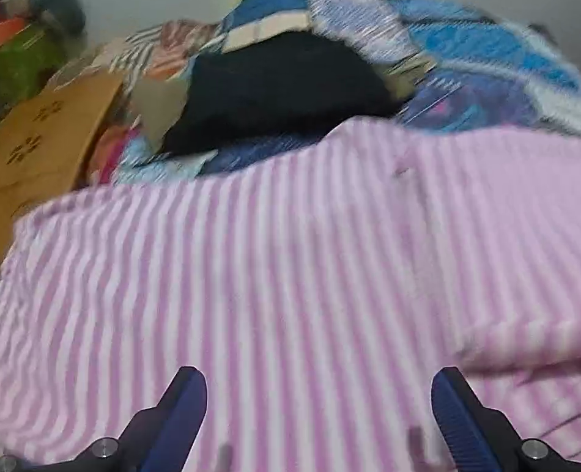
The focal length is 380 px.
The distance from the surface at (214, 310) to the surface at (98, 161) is 47 centimeters.
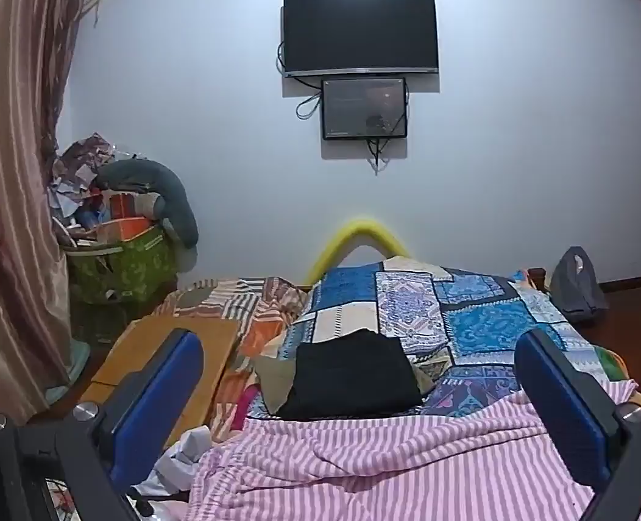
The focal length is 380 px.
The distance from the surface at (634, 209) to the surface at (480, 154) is 116 centimeters.
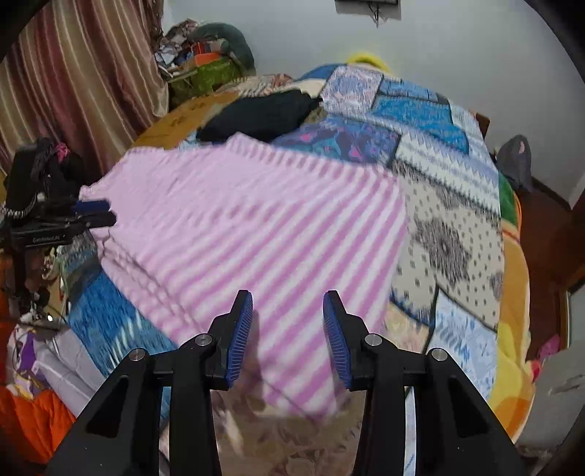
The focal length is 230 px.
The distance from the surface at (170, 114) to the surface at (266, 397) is 112 centimeters.
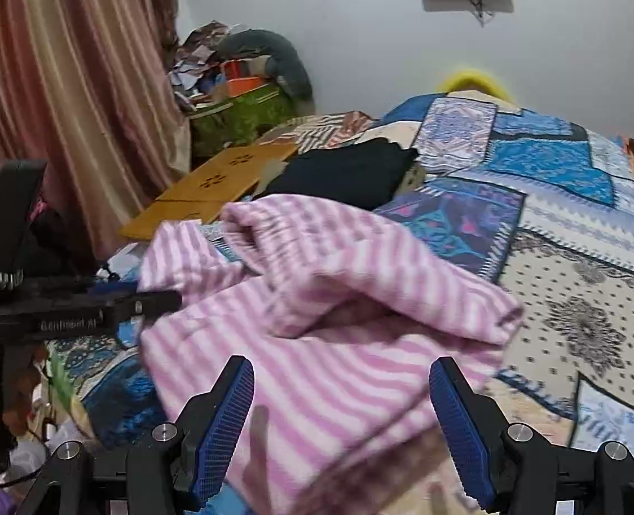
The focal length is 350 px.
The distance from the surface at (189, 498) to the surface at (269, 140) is 132 centimeters.
